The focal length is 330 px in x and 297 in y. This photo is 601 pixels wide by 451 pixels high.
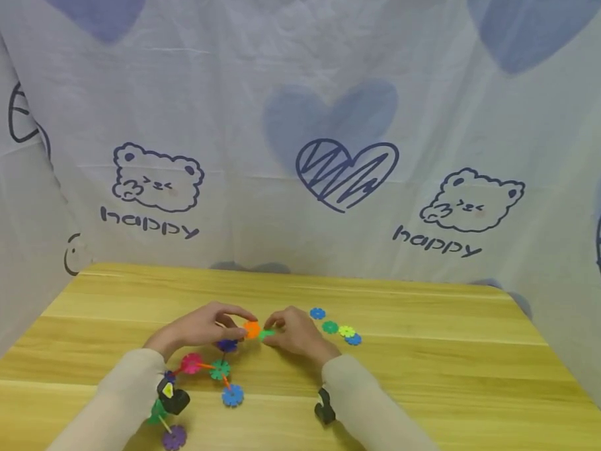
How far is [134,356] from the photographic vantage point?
422mm

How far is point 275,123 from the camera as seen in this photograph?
22.02 inches

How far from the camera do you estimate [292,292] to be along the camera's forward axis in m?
0.752

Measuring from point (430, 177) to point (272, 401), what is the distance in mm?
517

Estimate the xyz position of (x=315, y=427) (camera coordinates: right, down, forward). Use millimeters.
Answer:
(22, 330, 491)

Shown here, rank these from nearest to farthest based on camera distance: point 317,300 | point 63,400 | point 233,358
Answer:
1. point 63,400
2. point 233,358
3. point 317,300

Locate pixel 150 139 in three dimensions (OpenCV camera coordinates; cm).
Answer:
(-27.1, -17.2, 59.0)

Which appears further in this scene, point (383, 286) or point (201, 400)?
point (383, 286)

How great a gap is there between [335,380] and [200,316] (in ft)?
0.712

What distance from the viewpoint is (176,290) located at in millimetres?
726

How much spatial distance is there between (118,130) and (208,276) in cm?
38.8

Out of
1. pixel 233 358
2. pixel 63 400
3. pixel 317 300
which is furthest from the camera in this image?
pixel 317 300

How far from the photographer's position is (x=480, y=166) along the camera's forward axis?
2.076 feet

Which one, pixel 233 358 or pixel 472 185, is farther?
pixel 472 185

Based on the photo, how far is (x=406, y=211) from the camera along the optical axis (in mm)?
695

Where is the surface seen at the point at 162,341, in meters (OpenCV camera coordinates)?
(-0.190, 0.177, 0.450)

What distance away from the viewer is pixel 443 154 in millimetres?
615

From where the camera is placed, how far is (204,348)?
22.37 inches

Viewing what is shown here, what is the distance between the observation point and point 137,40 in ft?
1.631

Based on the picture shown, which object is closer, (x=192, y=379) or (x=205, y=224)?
(x=192, y=379)

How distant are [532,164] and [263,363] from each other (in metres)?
0.632

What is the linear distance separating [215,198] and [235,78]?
254 millimetres

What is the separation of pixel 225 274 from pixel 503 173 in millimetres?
627
